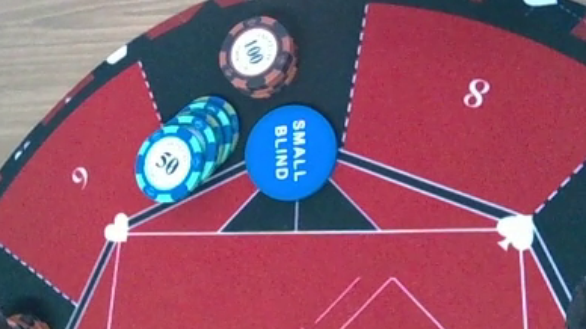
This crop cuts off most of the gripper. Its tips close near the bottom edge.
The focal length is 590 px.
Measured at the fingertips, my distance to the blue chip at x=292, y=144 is 200 mm.
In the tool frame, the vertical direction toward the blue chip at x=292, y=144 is down.
